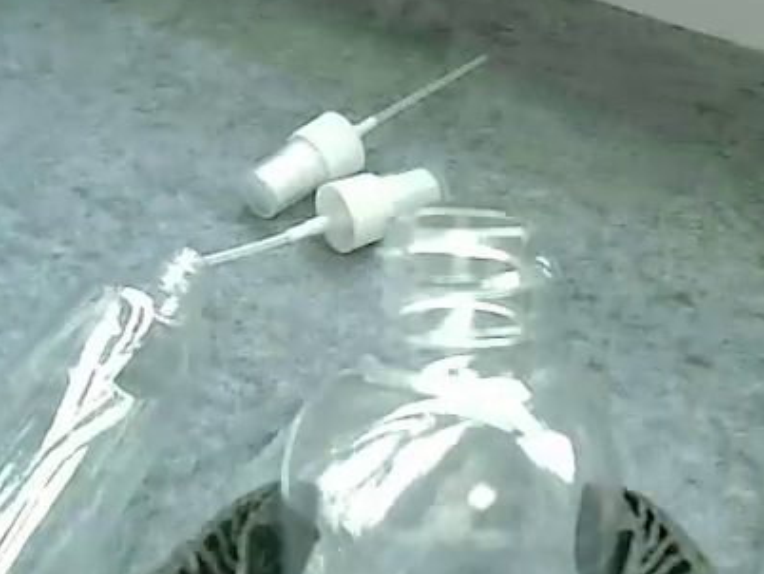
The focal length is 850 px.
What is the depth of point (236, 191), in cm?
30.0
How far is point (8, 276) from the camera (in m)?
0.261
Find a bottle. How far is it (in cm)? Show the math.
Position in the image: (449, 523)
Edge pixels: (283, 497), (617, 508)
Size in pixels = √((617 - 283)² + (508 - 497)²) = 334 px
True size ≈ 4.3 cm
Distance from the camera = focal length × true size / size in pixels = 850 × 4.3 / 334 = 10.9 cm
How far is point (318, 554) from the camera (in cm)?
10.9
